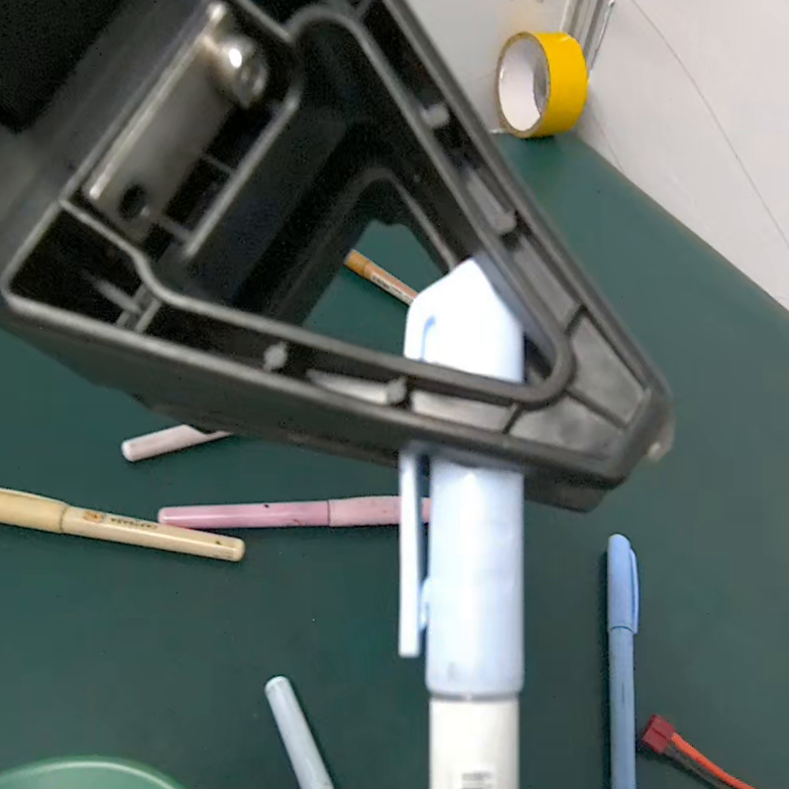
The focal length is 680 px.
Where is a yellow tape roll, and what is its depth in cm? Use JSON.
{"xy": [544, 70], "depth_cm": 68.3}
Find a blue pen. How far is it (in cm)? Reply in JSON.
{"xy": [625, 578], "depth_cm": 36.4}
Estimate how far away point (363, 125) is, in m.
0.100
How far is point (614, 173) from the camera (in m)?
0.731
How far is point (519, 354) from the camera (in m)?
0.094
